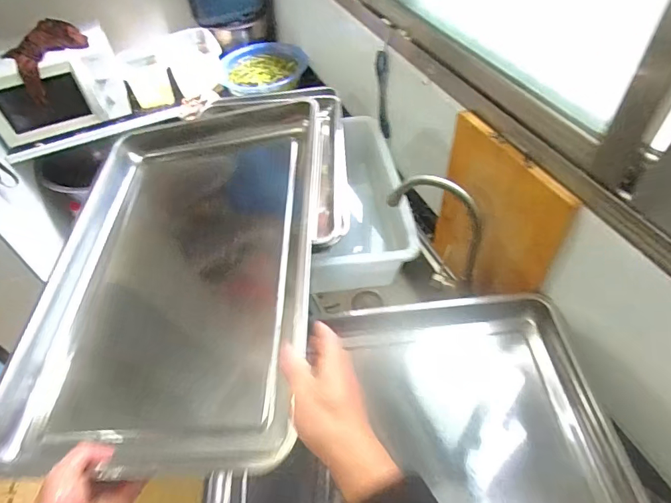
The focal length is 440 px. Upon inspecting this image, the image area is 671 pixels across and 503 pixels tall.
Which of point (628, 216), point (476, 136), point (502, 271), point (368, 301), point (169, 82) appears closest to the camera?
point (628, 216)

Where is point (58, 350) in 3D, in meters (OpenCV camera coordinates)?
(-0.366, 0.130, 0.561)

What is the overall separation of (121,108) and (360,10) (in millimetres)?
775

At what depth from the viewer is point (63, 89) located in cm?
116.5

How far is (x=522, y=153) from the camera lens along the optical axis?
0.70 metres

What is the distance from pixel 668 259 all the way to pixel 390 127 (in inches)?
26.23

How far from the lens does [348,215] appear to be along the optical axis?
0.84m

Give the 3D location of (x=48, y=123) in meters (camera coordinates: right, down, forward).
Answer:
(-0.831, -0.369, 1.226)

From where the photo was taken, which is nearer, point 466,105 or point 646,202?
point 646,202

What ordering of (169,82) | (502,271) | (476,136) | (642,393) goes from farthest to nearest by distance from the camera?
(169,82) > (502,271) > (476,136) > (642,393)

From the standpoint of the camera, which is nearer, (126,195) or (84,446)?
(84,446)

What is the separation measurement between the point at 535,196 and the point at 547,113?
4.73 inches

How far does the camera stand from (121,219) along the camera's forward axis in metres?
0.70

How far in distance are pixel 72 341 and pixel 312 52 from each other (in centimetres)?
108.1

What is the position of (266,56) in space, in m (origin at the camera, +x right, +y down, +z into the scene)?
(-0.223, -0.626, 1.398)

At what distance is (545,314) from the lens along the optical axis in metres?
0.76

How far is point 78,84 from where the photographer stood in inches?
45.75

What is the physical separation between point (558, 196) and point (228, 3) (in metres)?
1.21

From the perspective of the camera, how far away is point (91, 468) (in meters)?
0.42

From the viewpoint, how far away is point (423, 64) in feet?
2.79

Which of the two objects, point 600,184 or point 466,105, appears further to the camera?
point 466,105

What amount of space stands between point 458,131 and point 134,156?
0.57 meters

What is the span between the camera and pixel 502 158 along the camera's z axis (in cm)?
72.2
